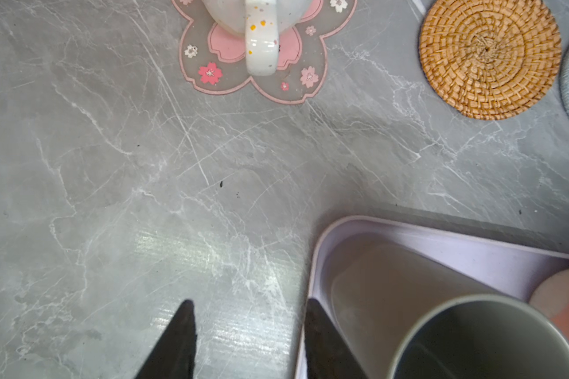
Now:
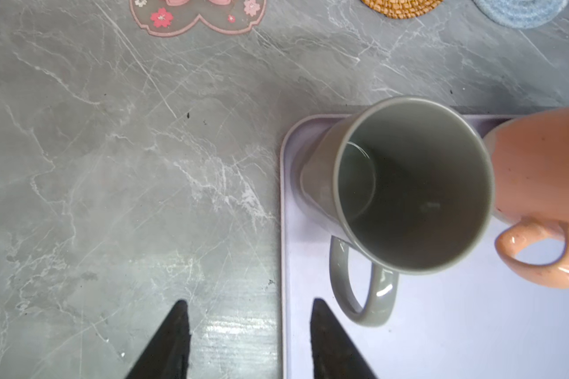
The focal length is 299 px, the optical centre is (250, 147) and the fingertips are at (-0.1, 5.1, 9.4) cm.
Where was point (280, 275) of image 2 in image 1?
out of view
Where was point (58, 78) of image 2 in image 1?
[93, 119]
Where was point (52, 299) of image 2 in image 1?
[52, 350]
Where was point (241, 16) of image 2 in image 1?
[296, 85]
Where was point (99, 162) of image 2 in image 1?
[121, 216]
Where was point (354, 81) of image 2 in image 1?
[410, 179]
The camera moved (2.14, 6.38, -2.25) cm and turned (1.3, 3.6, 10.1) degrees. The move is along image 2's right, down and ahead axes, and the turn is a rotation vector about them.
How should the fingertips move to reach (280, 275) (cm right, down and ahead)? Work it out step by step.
Same point in image 1: out of view, so can't triangulate
Estimated depth: about 25.1 cm
Right of the camera: about 2.5 cm
Down from the camera: about 10.1 cm
From the fingertips = (right, down, depth) - fingertips = (2.5, 10.1, 25.1) - (-0.1, 5.1, 9.4) = (2.6, 5.0, 15.7) cm
If I closed now, would that point be between the fingertips? no
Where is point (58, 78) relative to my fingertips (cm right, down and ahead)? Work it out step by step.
Same point in image 1: (93, 119)
Lens distortion: small
With the camera's turn undone = (93, 119) rotated by (-1.3, -3.6, -10.1) degrees = (66, 156)
Shift in y = 156 - 78 = 78 px
Pixels from centre = 156 - 147 = 9 px
Depth = (focal length * move down - pixels from centre * move ahead) / shift = (299 * 6.38 - 9 * (-2.25)) / 78 = (1907.62 - (-20.25)) / 78 = 1927.87 / 78 = 24.7 cm
Right of the camera: about -15.8 cm
Down from the camera: about -5.4 cm
From the fingertips = (right, down, depth) - fingertips = (-15.8, -5.4, 24.7) - (-0.1, 5.1, 9.4) = (-15.7, -10.5, 15.3) cm
If I closed now, would that point be between the fingertips? no
